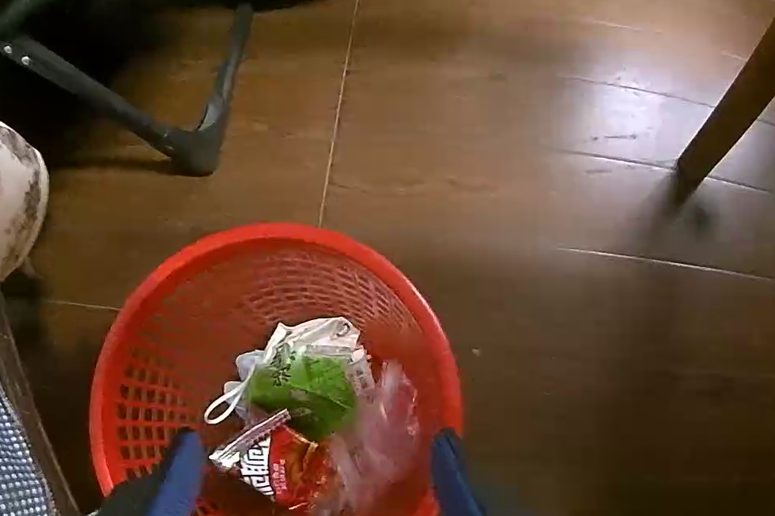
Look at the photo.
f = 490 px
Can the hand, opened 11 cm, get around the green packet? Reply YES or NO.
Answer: YES.
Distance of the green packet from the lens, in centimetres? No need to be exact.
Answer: Roughly 31 cm.
